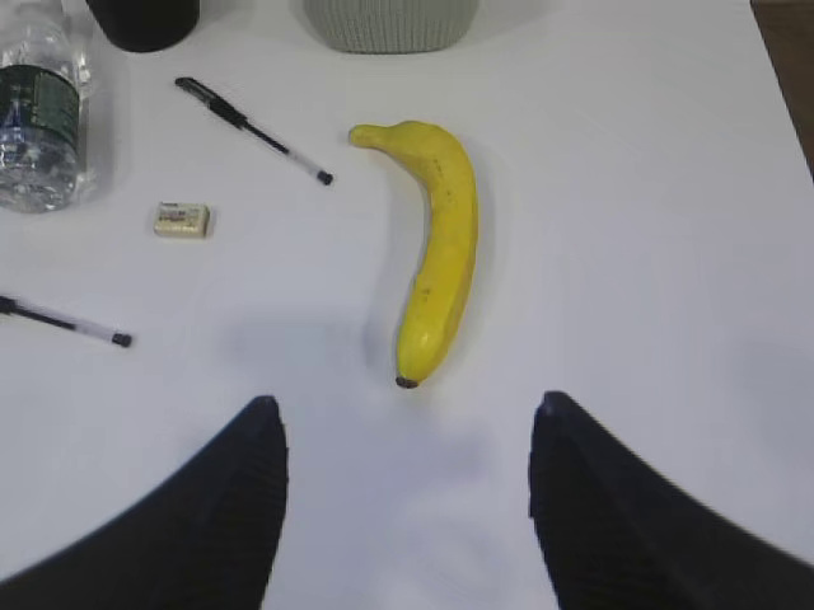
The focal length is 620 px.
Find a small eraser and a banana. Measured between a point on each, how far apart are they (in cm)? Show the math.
Small eraser: pixel (176, 219), depth ~ 42.5 cm
Banana: pixel (422, 146), depth ~ 42.0 cm
Gap across the image ~ 17.4 cm
Depth gap = 42.5 - 42.0 = 0.5 cm
Distance = sqrt(gap across the image**2 + depth gap**2) = sqrt(17.4**2 + 0.5**2) = 17.4 cm
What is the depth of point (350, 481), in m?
0.364
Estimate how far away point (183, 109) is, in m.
0.477
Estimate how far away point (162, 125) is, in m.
0.471
